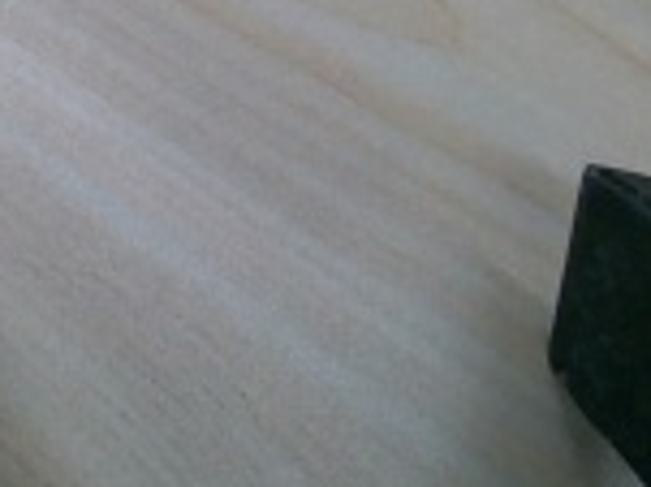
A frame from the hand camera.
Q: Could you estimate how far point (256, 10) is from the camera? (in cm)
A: about 12 cm
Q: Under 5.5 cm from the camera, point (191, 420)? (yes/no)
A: no
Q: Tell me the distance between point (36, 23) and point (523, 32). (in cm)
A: about 6 cm
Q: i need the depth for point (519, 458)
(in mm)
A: about 109 mm
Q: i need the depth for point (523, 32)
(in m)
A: about 0.13 m
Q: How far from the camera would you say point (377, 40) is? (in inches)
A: about 5 in
